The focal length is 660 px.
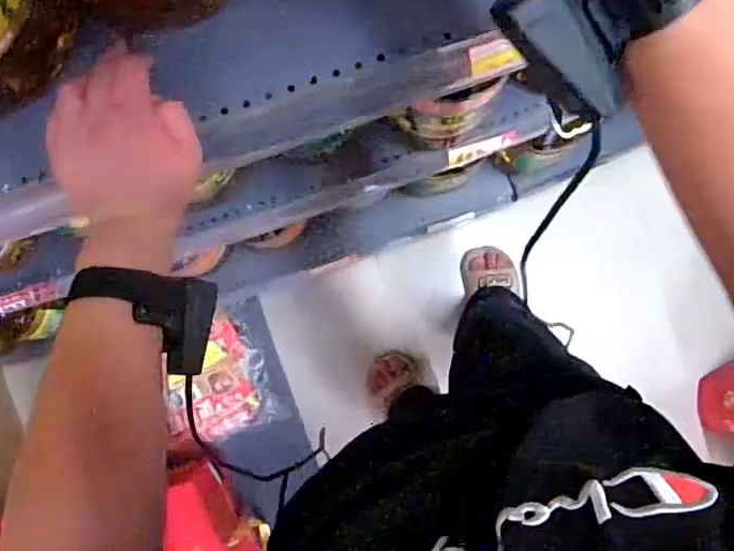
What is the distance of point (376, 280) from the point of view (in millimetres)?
1369

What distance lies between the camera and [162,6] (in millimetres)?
432

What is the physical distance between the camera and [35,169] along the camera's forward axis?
0.452 m

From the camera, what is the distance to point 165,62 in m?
0.441

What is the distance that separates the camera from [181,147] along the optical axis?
1.344 feet

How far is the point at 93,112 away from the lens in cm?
40.0
